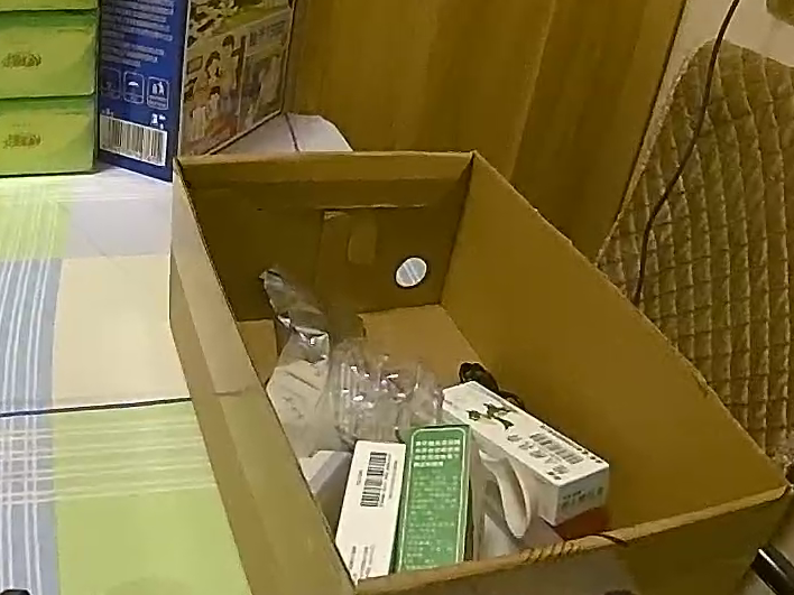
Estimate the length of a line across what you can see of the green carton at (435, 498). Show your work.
Physical size ≈ 3.2 cm
Opposite edges: (402, 498), (473, 498)
Size in pixels = 473 - 402 = 71 px
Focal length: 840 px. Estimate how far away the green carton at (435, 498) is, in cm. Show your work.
Depth = focal length · physical size / size in pixels = 840 · 3.2 / 71 = 37.9 cm
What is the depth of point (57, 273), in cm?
61.6
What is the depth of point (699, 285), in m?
0.898
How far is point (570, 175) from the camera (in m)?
1.080
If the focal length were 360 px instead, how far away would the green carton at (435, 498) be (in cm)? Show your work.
Depth = focal length · physical size / size in pixels = 360 · 3.2 / 71 = 16.2 cm
